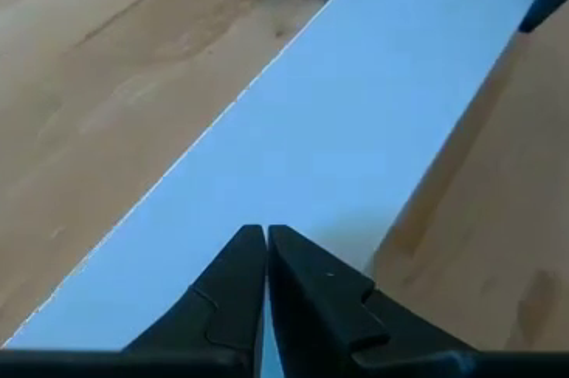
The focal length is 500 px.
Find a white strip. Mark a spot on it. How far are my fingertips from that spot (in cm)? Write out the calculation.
Where the fingertips would meet: pixel (262, 251), depth ≈ 11.0 cm
White strip: pixel (310, 158), depth ≈ 12.1 cm
Ahead = object depth - fingertip depth = 12.1 - 11.0 = 1.1 cm
Right of the fingertips ≈ 1.3 cm
Down from the fingertips ≈ -2.0 cm
Distance = sqrt(ahead^2 + right^2 + down^2) = sqrt(1.1^2 + 1.3^2 + (-2.0)^2) = 2.6 cm
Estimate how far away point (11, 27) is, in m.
0.242
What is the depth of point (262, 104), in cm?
12.8
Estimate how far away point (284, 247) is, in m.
0.092
